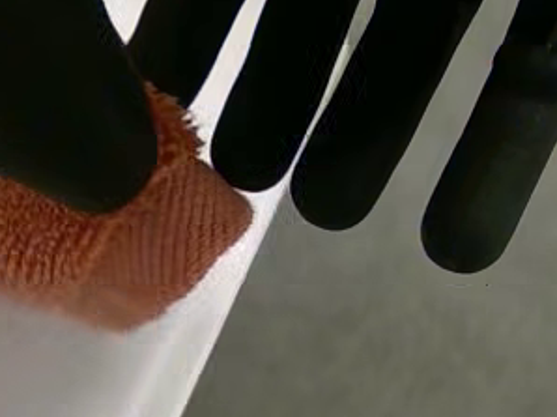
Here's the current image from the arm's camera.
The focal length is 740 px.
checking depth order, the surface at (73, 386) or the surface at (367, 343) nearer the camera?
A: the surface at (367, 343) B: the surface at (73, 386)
B
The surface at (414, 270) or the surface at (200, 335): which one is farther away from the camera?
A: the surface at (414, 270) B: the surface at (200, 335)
A
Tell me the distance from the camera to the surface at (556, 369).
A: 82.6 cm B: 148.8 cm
A
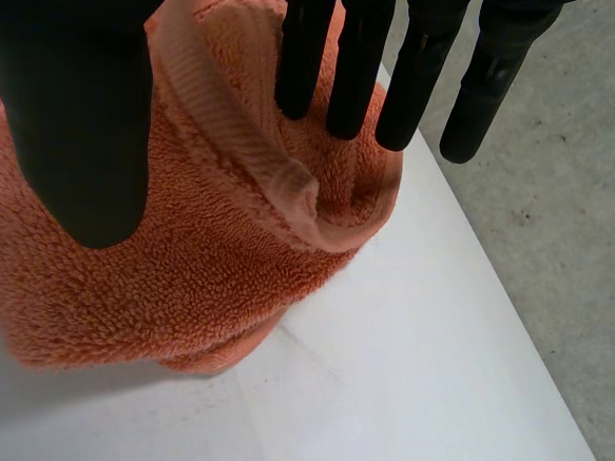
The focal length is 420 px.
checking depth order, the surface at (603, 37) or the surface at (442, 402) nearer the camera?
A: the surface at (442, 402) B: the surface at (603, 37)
A
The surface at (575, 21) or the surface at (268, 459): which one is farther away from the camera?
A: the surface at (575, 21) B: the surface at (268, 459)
A
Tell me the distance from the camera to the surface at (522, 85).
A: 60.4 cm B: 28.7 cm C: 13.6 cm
A
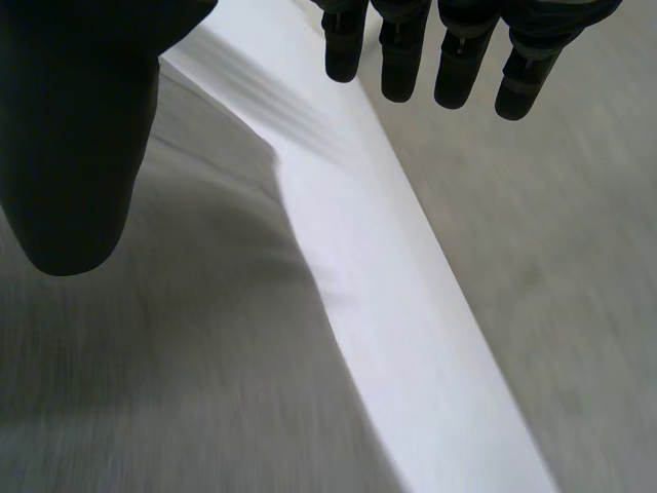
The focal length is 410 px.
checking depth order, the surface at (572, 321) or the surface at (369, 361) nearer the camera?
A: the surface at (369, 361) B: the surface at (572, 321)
A
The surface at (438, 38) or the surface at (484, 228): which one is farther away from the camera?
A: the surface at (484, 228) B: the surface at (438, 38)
B
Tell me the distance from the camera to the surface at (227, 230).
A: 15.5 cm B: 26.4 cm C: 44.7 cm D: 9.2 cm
B
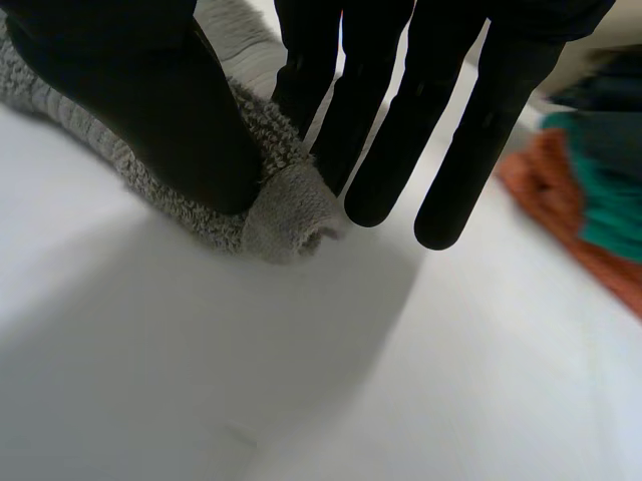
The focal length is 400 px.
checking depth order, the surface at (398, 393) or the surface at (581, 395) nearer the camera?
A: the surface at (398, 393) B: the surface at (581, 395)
A
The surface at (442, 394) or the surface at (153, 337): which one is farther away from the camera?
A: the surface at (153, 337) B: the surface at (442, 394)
B
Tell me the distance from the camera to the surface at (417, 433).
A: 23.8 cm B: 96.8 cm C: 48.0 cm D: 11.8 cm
D
